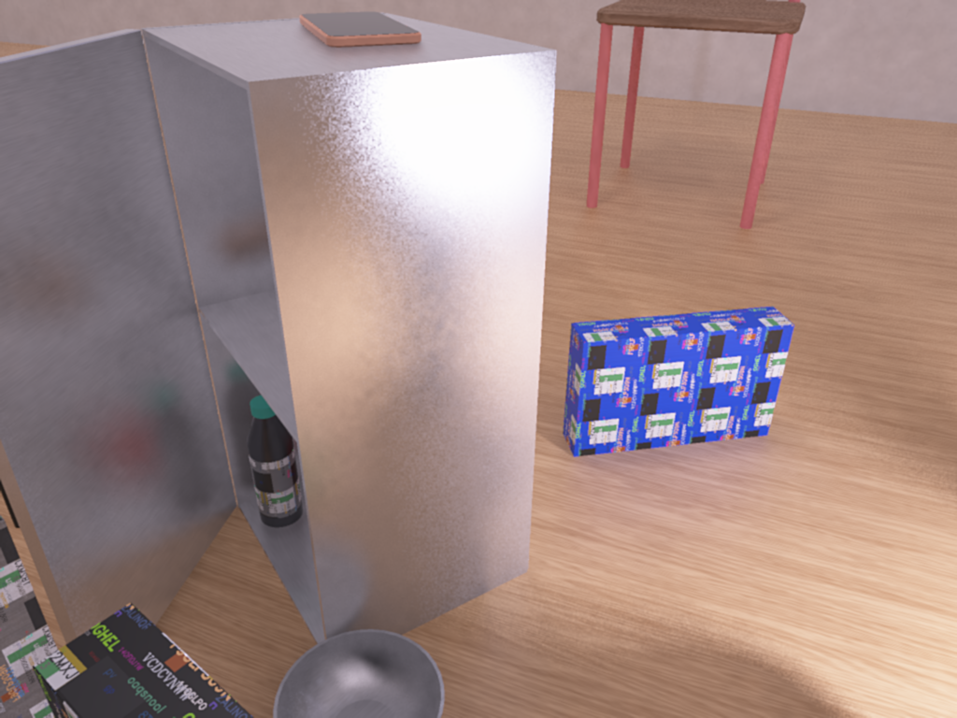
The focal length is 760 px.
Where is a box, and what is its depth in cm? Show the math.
Location: (673, 379)
Opposite edges: (567, 390), (783, 372)
Size in the image = √((783 − 567)² + (390 − 372)²) = 217 px
True size ≈ 30.0 cm
Depth = focal length × true size / size in the image = 760 × 30.0 / 217 = 105.1 cm
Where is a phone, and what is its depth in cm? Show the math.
Location: (359, 29)
Opposite edges: (311, 30), (411, 27)
Size in the image = √((411 − 311)² + (30 − 27)²) = 100 px
True size ≈ 8.3 cm
Depth = focal length × true size / size in the image = 760 × 8.3 / 100 = 63.1 cm
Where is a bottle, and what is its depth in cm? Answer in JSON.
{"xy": [273, 466], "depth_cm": 87.6}
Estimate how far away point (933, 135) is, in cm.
260.5
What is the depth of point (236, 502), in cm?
96.0
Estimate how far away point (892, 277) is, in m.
1.583
